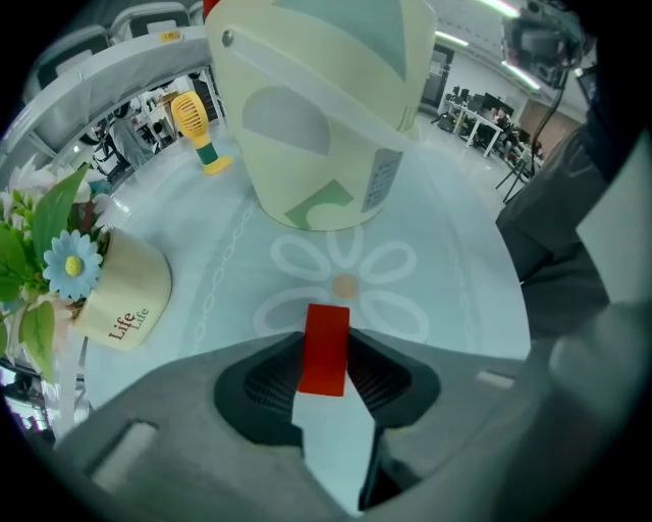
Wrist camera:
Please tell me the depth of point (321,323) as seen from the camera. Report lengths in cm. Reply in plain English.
The z-distance from the camera to point (321,323) is 10.5cm.
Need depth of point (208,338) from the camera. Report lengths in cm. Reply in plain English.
From the lens, point (208,338) is about 10.4cm away.
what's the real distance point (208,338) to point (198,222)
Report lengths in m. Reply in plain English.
The real-world distance between point (208,338) and point (198,222) is approximately 0.150m.
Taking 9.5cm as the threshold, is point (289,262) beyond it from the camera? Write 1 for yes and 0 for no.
1
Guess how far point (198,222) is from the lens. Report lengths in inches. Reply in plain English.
Point (198,222) appears at a camera distance of 6.6in.
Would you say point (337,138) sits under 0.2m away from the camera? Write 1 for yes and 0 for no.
1
